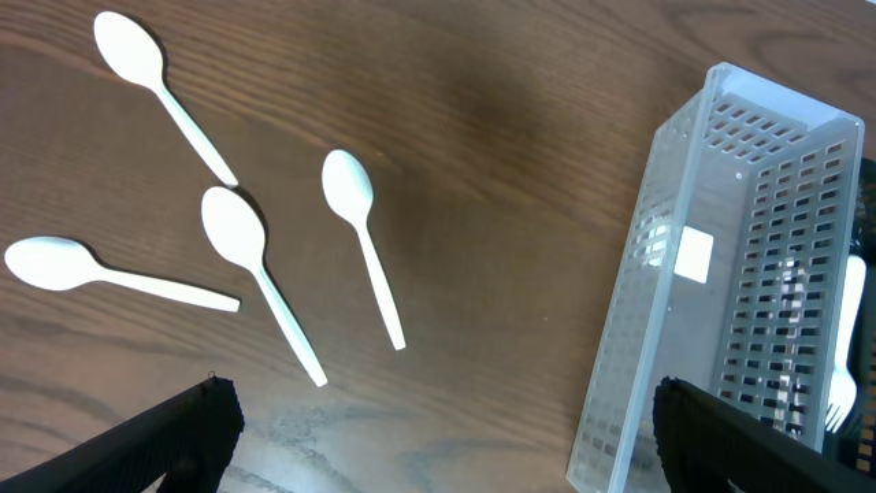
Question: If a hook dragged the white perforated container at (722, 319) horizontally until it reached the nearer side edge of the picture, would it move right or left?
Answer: Right.

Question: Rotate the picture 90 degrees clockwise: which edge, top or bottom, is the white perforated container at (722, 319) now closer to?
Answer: Bottom.

